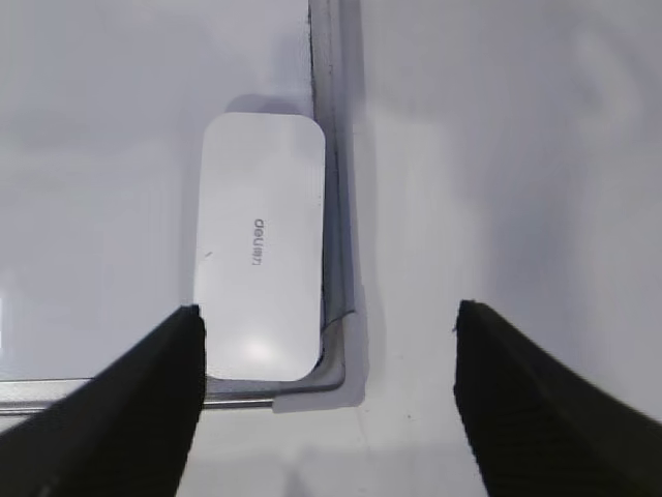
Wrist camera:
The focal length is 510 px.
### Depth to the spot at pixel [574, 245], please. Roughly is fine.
29 cm

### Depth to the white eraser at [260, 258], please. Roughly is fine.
25 cm

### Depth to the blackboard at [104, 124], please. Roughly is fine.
28 cm

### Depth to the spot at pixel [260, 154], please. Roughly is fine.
26 cm

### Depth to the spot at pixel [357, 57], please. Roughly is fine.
30 cm

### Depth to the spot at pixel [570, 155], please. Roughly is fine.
29 cm

